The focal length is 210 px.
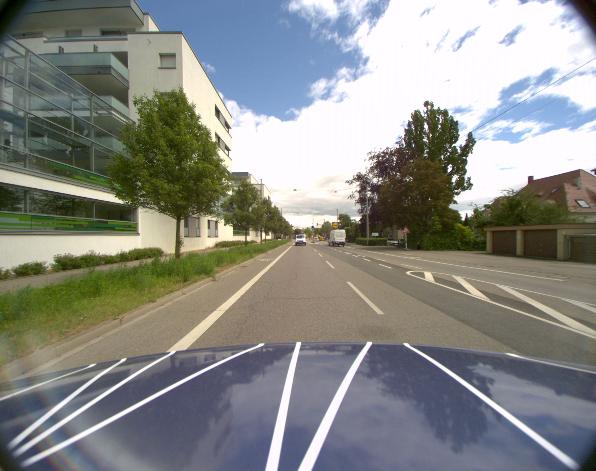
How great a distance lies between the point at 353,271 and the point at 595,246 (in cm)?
1841

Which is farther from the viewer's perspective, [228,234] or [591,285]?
[228,234]

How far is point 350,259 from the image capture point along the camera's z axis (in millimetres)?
16540

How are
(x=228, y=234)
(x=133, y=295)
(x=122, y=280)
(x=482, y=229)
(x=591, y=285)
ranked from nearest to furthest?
(x=133, y=295) < (x=122, y=280) < (x=591, y=285) < (x=482, y=229) < (x=228, y=234)

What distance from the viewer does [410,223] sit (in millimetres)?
23941

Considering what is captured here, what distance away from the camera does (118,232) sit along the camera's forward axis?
1491 cm

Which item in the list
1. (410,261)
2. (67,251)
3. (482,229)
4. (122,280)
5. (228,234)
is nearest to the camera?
(122,280)

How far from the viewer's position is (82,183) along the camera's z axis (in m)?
11.8

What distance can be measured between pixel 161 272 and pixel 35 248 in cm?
764

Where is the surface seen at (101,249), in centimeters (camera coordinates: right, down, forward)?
(-1209, 72, 1277)

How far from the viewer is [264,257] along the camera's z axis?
17.8 m

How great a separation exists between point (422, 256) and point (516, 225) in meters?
12.6

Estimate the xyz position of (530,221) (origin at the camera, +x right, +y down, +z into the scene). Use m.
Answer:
(25.25, -1.81, 22.86)

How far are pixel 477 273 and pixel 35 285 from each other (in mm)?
18931

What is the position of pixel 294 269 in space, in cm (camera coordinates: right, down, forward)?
(-23, 164, 1075)

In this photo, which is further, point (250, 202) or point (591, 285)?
point (250, 202)

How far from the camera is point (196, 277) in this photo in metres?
7.83

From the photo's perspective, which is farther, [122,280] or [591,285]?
[591,285]

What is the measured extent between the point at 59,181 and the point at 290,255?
1467 cm

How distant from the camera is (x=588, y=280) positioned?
8849 millimetres

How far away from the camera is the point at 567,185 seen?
32784mm

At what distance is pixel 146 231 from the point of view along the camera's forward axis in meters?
16.5

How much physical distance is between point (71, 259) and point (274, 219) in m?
22.5
